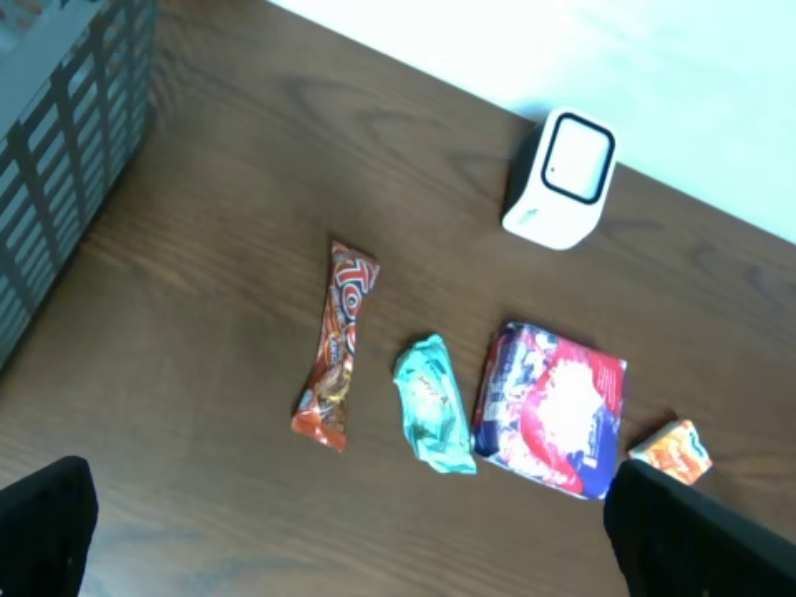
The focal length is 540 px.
### Find: distance between gripper tips and the orange printed packet seen at 319,420.
Roughly 14.0in.

### Measure the gap from the fingertips to the snack packet seen at 433,408.
I'd put it at 15.0in.

